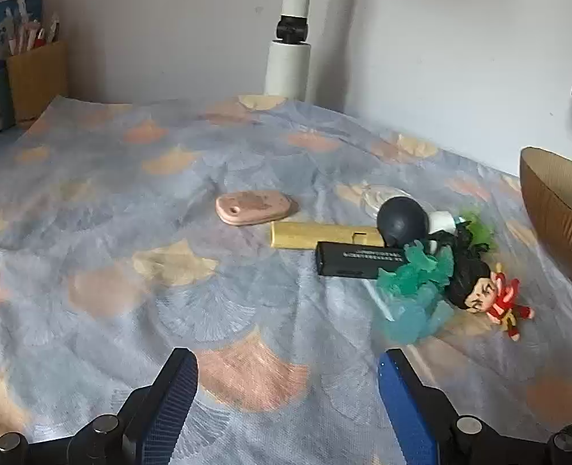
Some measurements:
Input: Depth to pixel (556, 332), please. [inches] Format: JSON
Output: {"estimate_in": 7.8}
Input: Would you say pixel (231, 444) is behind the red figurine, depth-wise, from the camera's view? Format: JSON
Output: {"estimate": false}
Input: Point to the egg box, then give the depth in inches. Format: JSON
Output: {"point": null, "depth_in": null}
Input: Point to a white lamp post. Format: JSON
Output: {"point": [292, 42]}
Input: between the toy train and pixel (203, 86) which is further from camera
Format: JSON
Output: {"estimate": null}
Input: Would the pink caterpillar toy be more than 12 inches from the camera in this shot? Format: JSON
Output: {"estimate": null}
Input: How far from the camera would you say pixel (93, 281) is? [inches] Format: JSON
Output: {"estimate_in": 7.6}
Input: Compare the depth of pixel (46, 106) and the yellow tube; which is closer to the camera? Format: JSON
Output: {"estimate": "yellow tube"}
